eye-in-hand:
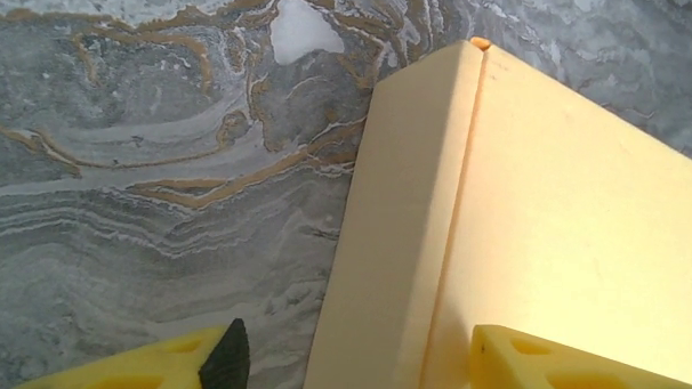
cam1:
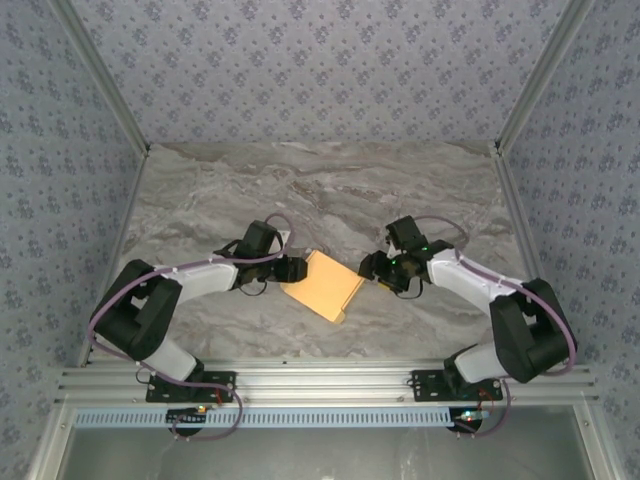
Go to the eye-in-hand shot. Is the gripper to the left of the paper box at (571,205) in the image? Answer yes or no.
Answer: Yes
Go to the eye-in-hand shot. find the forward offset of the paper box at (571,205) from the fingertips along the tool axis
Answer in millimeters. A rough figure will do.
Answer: 27 millimeters
